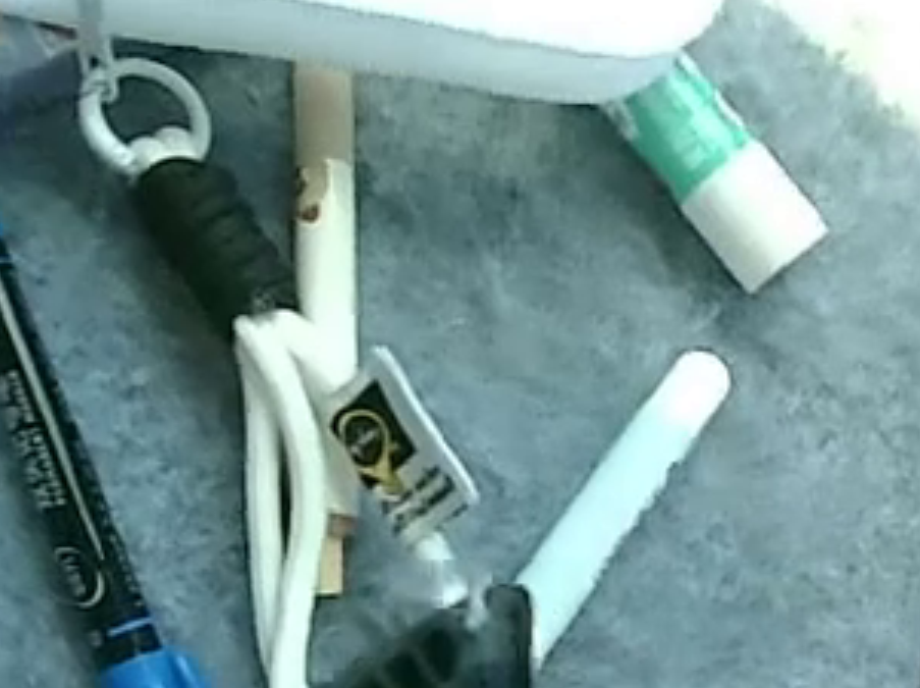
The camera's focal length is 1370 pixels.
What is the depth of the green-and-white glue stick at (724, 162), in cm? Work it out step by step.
True size: about 1.7 cm
Edges: (679, 200), (753, 140)
Size in pixels = sqrt((753 - 679)^2 + (200 - 140)^2) = 95 px
Depth = focal length * true size / size in pixels = 1370 * 1.7 / 95 = 24.5 cm
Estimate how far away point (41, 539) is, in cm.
23.2
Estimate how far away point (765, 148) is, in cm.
27.7
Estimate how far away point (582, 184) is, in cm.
26.6
